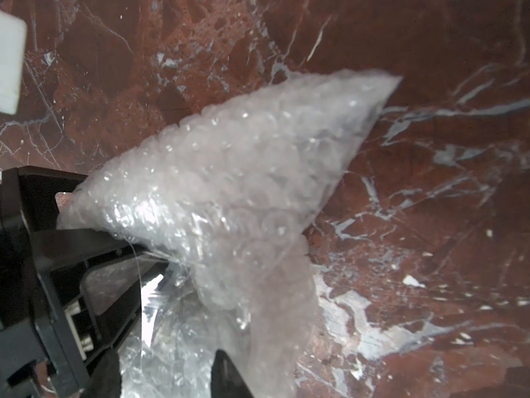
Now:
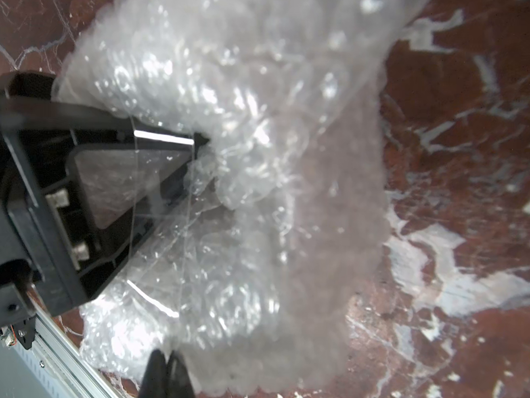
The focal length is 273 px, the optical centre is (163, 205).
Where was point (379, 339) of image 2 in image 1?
[322, 381]
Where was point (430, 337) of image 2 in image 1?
[357, 377]
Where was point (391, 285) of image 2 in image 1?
[327, 337]
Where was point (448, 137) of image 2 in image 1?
[352, 229]
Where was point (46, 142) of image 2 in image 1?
[67, 270]
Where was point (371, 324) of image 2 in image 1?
[316, 369]
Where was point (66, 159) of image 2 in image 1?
[80, 279]
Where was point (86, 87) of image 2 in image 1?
[94, 219]
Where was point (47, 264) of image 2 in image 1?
[62, 360]
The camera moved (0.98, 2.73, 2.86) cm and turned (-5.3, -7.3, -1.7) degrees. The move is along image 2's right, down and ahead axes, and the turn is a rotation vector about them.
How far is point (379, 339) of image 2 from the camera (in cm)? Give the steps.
In image 1: (322, 381)
Lens distortion: small, but non-square pixels can throw off triangulation
Estimated depth ≈ 13.6 cm
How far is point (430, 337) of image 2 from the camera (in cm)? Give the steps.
In image 1: (357, 377)
Lens distortion: small, but non-square pixels can throw off triangulation
Estimated depth ≈ 12.4 cm
